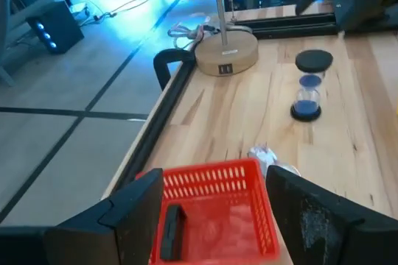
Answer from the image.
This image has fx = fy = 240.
Say whether the blue hourglass at (309, 84) is left of the gripper.
Nope.
how far ahead of the gripper tips is the basket at (209, 199) along its axis
172 millimeters.
In the gripper frame, how far must I translate up or down so I'm aligned with the basket at (209, 199)?
133 millimeters down.
